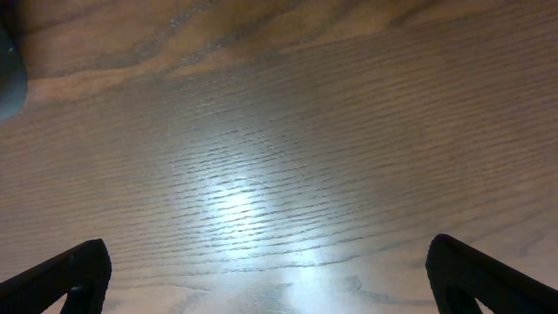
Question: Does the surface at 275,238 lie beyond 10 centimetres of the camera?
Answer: Yes.

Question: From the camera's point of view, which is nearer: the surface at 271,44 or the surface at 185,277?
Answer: The surface at 271,44.

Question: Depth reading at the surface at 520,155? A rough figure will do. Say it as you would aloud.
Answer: Nineteen centimetres.

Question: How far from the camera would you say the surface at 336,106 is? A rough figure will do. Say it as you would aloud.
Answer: Nineteen centimetres.

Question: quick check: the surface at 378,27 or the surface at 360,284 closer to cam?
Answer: The surface at 378,27.

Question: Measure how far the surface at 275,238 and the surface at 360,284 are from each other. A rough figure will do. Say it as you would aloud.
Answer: Eight centimetres.

